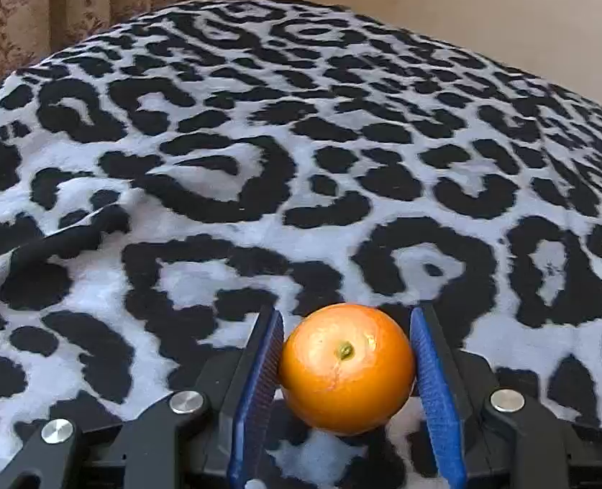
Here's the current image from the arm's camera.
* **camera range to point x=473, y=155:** 26.5 cm.
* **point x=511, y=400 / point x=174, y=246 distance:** 14.6 cm.
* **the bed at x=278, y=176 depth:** 22.1 cm.
